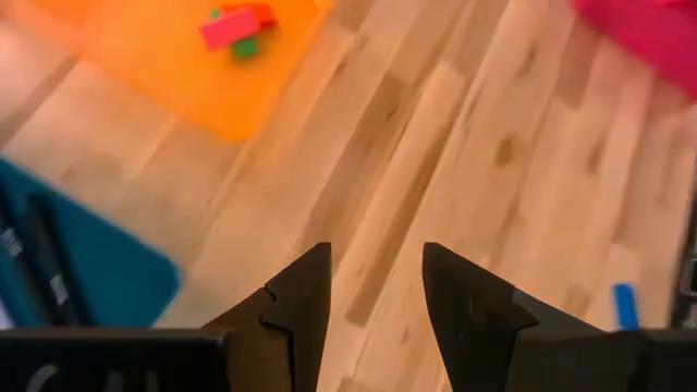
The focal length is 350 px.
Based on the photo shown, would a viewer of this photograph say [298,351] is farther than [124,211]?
No

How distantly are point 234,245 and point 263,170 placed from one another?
0.222 ft

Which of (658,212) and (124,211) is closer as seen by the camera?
(124,211)

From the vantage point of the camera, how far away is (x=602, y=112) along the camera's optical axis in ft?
1.372

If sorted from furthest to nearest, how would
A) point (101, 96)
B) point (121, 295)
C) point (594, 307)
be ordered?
point (594, 307) > point (101, 96) > point (121, 295)

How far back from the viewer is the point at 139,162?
11.07 inches

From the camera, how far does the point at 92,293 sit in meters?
0.256

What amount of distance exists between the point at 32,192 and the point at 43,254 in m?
0.048

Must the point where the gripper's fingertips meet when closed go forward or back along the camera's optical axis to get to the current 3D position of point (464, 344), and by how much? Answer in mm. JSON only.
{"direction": "back", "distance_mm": 32}

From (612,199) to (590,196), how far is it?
0.031 meters

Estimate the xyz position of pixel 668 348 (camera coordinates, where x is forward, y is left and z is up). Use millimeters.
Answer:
(36, -33, -16)

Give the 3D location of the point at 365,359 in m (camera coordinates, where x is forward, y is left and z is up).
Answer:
(0.300, -0.012, -0.137)

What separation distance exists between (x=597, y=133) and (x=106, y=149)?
502mm

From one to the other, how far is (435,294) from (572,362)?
48 mm

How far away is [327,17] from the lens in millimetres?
347

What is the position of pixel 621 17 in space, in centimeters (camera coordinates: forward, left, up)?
(41.6, -32.2, 21.6)

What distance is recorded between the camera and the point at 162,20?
0.304m

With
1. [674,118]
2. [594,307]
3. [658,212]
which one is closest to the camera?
[594,307]

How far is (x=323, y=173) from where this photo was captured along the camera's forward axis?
0.318 metres

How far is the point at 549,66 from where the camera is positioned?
41.0 cm

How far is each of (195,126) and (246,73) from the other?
0.219ft

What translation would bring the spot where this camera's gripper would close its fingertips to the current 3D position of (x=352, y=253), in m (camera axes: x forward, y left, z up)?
(0.203, 0.009, -0.028)

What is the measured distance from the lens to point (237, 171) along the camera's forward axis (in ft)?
0.983

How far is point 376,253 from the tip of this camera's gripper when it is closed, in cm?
21.1

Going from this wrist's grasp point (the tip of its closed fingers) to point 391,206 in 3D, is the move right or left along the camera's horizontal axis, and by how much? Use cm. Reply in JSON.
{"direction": "right", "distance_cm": 2.8}

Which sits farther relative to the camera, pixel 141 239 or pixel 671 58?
pixel 671 58

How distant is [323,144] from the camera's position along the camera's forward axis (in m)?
0.323
